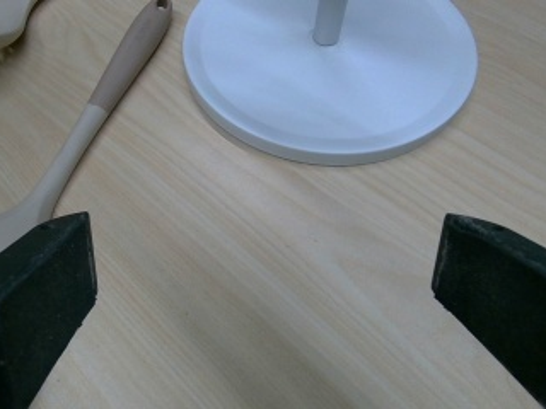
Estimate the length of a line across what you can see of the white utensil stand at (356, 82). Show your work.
True size ~ 18.9 cm
Edge pixels: (190, 82), (473, 82)
Size in pixels = 473 - 190 = 283 px
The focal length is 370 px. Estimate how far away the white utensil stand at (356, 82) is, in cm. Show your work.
Distance from the camera = focal length * true size / size in pixels = 370 * 18.9 / 283 = 24.7 cm
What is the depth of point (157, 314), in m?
0.196
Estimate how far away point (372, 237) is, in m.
0.211
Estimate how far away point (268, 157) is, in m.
0.238
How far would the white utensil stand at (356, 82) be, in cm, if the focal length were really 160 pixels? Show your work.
Distance from the camera = focal length * true size / size in pixels = 160 * 18.9 / 283 = 10.7 cm
